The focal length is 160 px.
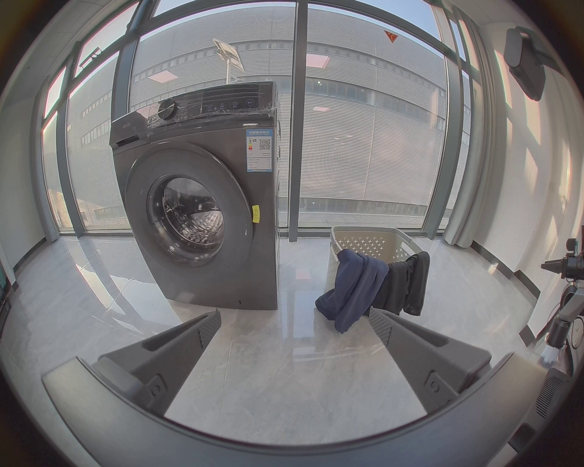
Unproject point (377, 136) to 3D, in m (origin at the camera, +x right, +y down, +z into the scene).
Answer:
(0.677, -0.758, 1.032)

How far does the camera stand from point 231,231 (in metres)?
0.442

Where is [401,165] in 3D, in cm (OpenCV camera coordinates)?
(96.2, -59.0, 114.3)

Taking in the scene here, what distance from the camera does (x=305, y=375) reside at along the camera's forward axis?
17.14 inches

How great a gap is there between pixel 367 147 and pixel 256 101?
1089 mm

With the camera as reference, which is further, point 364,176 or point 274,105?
point 364,176

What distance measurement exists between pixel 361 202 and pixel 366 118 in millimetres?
685

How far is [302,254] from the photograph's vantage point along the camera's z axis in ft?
3.626

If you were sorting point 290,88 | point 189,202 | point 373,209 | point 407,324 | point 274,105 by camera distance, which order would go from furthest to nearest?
point 373,209, point 290,88, point 189,202, point 274,105, point 407,324

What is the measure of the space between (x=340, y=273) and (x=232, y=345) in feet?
1.659

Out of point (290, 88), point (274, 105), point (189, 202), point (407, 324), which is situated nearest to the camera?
point (407, 324)

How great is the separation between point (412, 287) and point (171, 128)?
959 millimetres

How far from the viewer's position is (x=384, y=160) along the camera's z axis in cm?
112.4

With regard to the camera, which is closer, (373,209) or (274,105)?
(274,105)

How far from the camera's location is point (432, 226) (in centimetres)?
131.3

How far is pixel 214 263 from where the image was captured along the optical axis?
1.619ft

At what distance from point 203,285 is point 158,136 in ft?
1.839

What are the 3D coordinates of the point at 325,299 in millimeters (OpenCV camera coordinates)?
(139, 275, 618)

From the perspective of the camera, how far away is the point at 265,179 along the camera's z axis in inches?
15.95

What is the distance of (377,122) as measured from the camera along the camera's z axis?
975 mm

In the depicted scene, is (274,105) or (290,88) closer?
(274,105)

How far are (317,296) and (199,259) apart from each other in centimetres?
57.7

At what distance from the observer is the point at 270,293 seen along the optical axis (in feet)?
2.016
